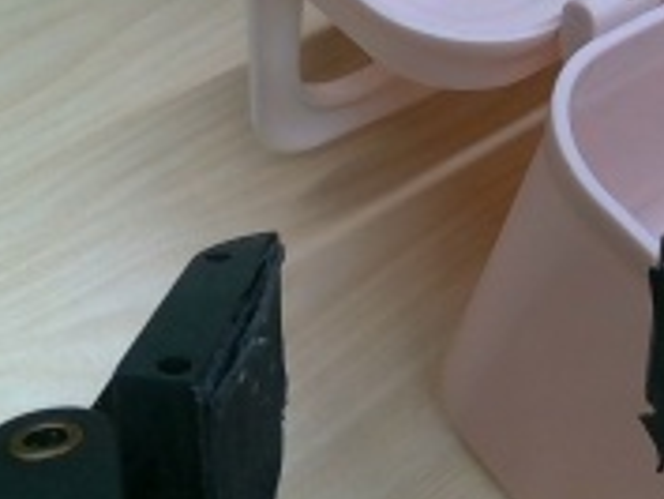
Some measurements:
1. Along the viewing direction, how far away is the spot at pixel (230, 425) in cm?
about 7.7 centimeters
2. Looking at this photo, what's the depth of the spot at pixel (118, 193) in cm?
about 27.3 centimeters
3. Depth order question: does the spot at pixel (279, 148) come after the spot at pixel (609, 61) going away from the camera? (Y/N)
Y
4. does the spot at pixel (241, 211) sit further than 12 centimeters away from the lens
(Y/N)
Y
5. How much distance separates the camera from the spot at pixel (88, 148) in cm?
about 28.1 centimeters
